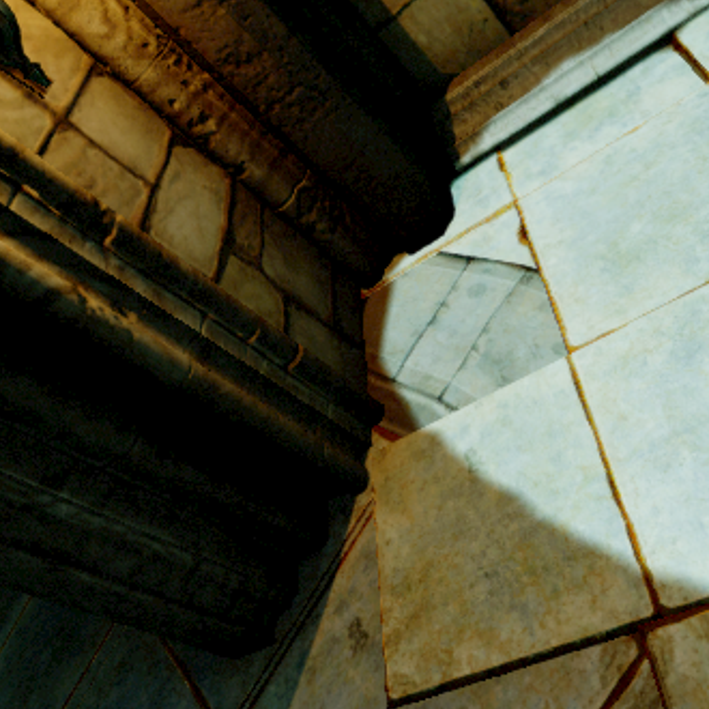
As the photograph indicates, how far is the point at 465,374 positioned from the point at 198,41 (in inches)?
56.6

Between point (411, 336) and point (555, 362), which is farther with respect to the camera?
point (411, 336)

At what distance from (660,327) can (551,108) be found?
1.23 meters

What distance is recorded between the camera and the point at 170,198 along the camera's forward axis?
224 cm

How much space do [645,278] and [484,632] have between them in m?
1.13

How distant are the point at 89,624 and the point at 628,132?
300cm

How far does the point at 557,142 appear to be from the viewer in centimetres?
269

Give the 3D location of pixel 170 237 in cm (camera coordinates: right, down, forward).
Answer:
(-57, -38, 215)

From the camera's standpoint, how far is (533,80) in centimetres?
277

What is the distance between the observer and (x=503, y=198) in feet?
8.91

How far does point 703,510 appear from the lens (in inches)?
65.1

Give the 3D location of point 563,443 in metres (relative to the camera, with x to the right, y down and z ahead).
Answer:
(0.60, 0.24, 1.99)

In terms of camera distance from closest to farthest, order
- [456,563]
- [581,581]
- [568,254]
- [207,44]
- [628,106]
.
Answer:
1. [581,581]
2. [456,563]
3. [207,44]
4. [568,254]
5. [628,106]

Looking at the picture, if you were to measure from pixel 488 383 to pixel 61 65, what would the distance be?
1.71 metres

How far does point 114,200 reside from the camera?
6.62 feet

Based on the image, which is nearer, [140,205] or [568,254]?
[140,205]

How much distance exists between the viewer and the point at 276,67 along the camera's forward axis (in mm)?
2260

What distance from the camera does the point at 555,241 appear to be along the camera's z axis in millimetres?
2411

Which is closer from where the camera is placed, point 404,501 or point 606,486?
point 606,486

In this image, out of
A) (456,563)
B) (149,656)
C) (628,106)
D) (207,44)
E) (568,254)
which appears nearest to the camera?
(456,563)

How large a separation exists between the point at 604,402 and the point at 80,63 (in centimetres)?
194

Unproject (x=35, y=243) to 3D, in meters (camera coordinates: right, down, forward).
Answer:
(-0.81, -0.29, 1.76)

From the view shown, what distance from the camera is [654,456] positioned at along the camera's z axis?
179 centimetres
